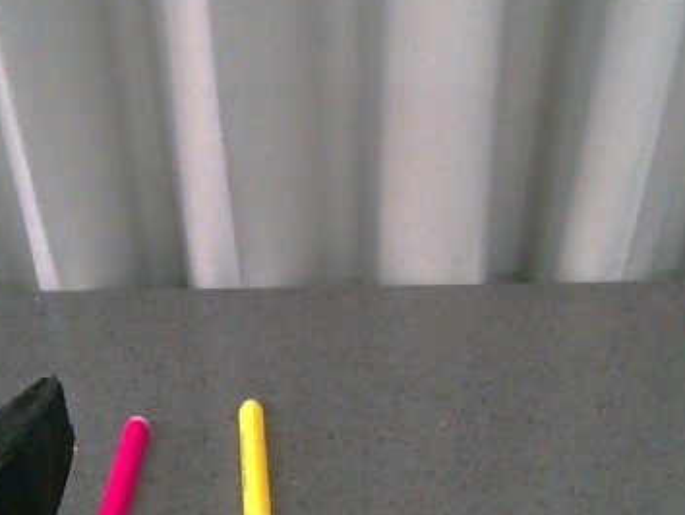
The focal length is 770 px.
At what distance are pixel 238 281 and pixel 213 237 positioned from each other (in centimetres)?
4.9

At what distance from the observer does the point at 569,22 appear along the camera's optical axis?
587 millimetres

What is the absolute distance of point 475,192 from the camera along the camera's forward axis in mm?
614

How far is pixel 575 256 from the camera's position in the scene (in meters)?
0.664

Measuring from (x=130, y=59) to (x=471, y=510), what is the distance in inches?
15.80

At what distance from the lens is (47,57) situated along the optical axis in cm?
54.4

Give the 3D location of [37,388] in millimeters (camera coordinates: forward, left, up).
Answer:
(94, 38, -16)

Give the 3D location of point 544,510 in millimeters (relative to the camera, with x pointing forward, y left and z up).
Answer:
(452, -116, -145)

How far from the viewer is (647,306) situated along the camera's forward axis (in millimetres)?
630

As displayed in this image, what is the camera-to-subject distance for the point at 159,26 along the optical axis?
546 millimetres

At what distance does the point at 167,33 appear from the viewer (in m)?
0.543

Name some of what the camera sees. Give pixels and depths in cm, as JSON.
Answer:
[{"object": "pink pen", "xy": [113, 510], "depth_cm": 43.6}]

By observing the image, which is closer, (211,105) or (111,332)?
(211,105)

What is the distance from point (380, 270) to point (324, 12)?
0.746 ft

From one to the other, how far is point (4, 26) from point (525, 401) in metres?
0.440

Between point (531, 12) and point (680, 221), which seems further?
point (680, 221)

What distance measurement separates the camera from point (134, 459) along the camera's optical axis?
0.470 m
